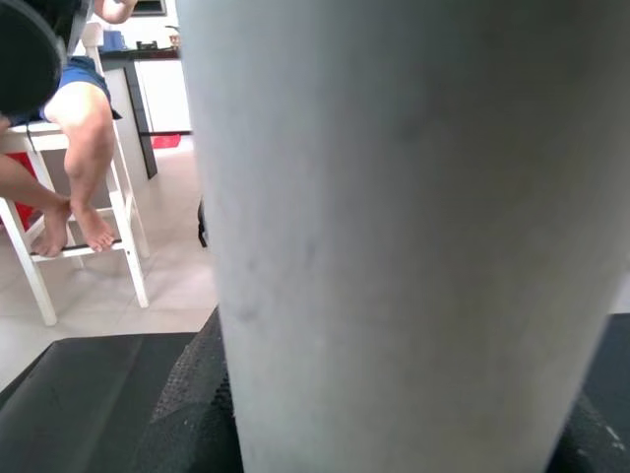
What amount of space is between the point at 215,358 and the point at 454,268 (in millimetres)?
45

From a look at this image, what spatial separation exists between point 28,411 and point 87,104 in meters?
0.97

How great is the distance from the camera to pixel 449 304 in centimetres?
4.9

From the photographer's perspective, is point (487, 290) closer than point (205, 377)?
Yes

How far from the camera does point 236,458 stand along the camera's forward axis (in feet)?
0.22

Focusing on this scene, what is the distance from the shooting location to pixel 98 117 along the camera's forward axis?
1.04m

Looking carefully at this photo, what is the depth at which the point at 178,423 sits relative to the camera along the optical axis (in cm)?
6.2

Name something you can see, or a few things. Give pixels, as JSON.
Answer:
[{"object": "white stool", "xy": [119, 211]}]

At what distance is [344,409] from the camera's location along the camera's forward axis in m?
0.06

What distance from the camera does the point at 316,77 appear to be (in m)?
0.04

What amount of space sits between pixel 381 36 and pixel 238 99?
0.059ft

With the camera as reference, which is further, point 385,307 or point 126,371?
point 126,371

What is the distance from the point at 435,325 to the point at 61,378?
0.30 m

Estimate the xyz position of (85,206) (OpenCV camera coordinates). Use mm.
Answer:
(-671, -79, 1163)

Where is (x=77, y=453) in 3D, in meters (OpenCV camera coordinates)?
(-0.132, 0.122, 0.222)

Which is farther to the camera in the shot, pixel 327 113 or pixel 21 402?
pixel 21 402

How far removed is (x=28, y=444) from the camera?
22.7 cm

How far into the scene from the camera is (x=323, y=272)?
0.05 metres
